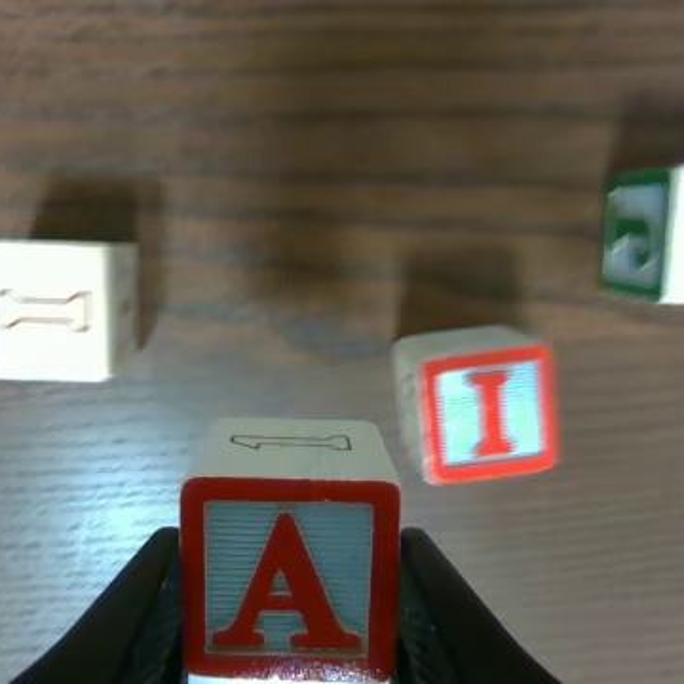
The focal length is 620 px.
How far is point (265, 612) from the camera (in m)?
0.078
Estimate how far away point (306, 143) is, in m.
0.158
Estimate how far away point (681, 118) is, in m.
0.158
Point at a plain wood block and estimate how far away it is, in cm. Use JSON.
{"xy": [54, 310], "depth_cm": 13.3}
